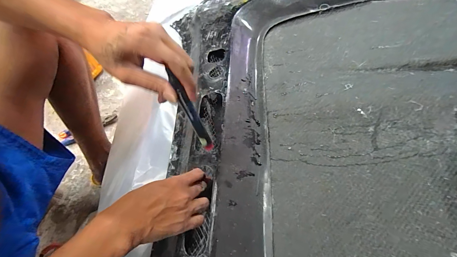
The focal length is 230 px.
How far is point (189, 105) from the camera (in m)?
0.284
